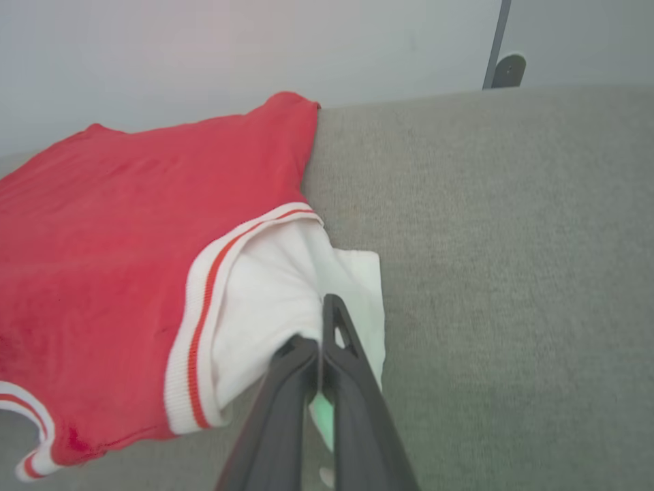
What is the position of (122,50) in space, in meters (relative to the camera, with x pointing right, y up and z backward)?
(-0.277, 0.264, -0.439)

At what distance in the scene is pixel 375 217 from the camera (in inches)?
9.32

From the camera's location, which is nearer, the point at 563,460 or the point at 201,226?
the point at 563,460

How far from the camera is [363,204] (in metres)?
0.244

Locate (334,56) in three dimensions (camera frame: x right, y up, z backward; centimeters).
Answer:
(0.9, 25.5, -45.1)

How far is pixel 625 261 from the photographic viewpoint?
20.2 centimetres

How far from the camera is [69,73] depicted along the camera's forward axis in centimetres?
46.3

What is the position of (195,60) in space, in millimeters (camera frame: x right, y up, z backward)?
(-180, 255, -453)

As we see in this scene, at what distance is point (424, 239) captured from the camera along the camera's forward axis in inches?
8.77

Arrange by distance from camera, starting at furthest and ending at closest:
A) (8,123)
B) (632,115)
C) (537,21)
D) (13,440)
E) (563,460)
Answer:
(8,123)
(537,21)
(632,115)
(13,440)
(563,460)

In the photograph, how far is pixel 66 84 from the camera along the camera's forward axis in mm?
476

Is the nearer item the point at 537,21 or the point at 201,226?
the point at 201,226

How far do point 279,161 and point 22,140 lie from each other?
0.592m

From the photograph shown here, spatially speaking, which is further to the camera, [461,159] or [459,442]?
[461,159]

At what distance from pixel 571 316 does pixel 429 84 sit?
0.401 meters

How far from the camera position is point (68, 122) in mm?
532

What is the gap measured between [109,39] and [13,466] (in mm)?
483

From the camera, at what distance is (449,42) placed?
0.437 metres

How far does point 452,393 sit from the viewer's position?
174 millimetres

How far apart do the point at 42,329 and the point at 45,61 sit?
452mm

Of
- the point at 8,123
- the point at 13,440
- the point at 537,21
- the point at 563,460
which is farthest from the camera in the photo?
the point at 8,123

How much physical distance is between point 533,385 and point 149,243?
246 millimetres

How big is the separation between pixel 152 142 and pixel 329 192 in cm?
20.1
